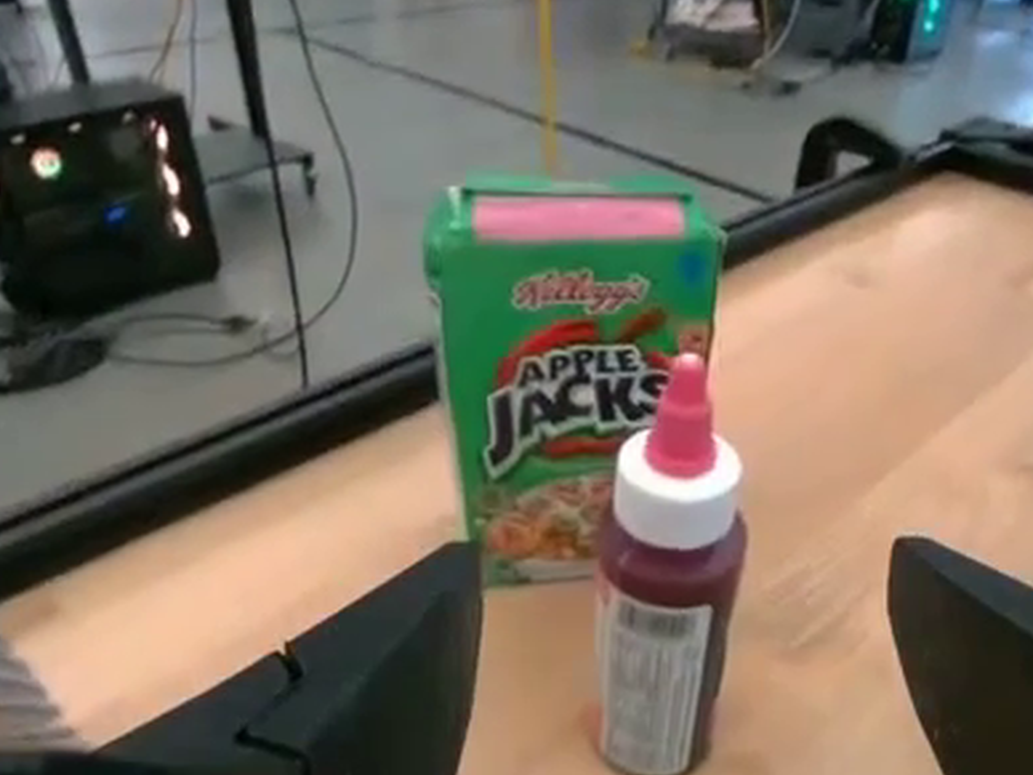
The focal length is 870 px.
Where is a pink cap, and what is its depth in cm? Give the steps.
Pixel: (682, 432)
Edges: (680, 355), (680, 478)
Size in pixels = 478 - 355 = 123 px
True size ≈ 2.6 cm
Depth = focal length * true size / size in pixels = 870 * 2.6 / 123 = 18.4 cm
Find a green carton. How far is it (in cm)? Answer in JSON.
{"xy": [573, 371], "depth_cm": 24.2}
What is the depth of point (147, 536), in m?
0.300
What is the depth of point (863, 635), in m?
0.272
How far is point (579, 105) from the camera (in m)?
3.670
